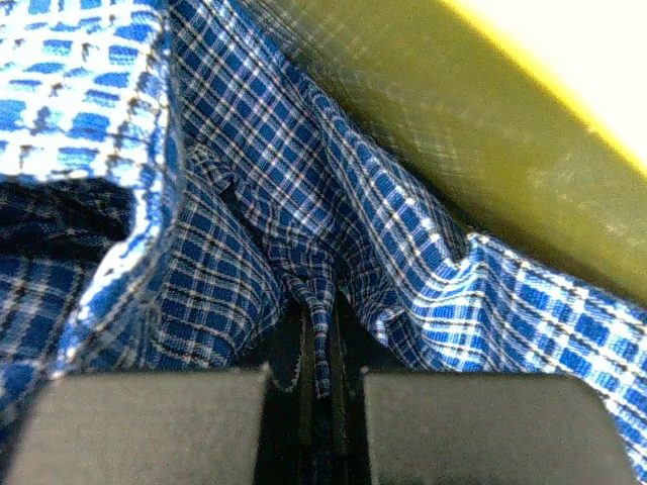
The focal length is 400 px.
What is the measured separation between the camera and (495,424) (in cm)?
3.1

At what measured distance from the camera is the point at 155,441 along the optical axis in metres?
0.031

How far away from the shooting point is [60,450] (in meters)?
0.030

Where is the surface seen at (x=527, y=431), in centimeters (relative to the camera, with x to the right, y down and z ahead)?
(1.6, 1.5, 3.1)

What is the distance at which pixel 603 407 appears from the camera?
3.2 centimetres

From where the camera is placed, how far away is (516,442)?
31mm

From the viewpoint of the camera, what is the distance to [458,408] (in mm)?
32

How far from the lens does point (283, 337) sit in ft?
0.315

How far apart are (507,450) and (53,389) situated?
0.124 feet

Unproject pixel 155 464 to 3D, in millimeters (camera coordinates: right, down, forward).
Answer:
(-13, 16, 30)

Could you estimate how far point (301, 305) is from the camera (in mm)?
122
